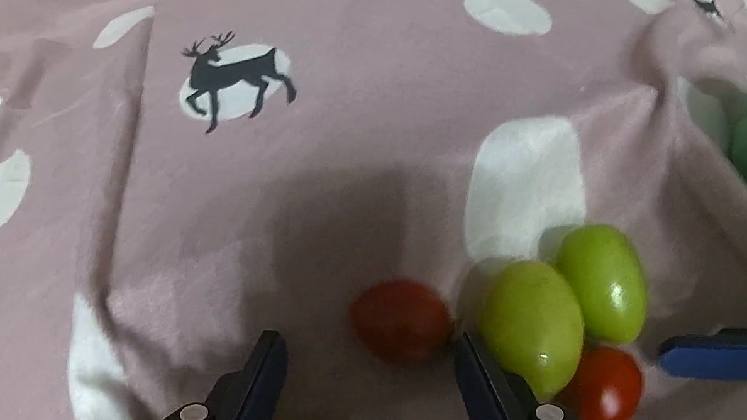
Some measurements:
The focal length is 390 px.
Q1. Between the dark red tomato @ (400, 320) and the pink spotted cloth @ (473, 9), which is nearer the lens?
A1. dark red tomato

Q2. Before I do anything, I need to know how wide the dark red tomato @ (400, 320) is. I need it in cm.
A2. 2.7

